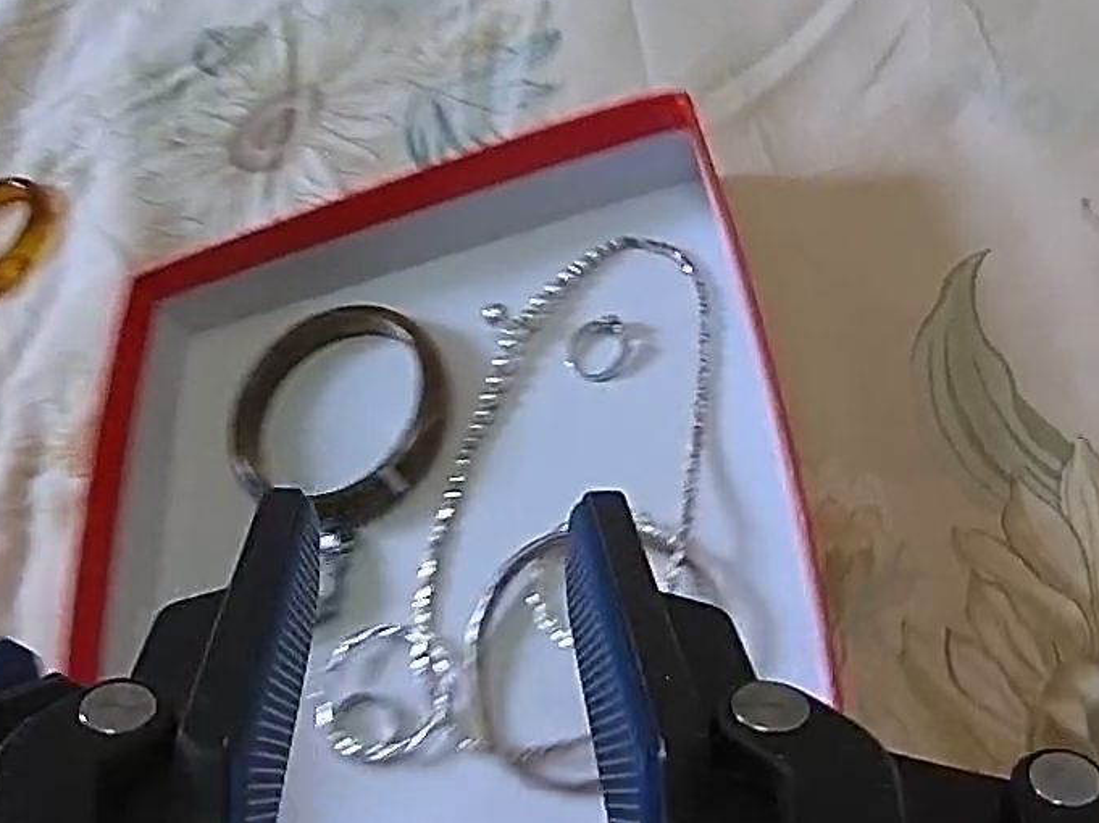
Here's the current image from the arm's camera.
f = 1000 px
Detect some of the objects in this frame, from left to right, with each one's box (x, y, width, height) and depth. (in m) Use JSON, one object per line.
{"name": "dark brown bangle", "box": [228, 303, 221, 236], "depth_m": 0.287}
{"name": "silver necklace", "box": [316, 236, 399, 555], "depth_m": 0.251}
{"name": "silver bangle", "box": [462, 515, 248, 279], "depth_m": 0.226}
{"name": "silver ring", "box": [565, 315, 72, 67], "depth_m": 0.292}

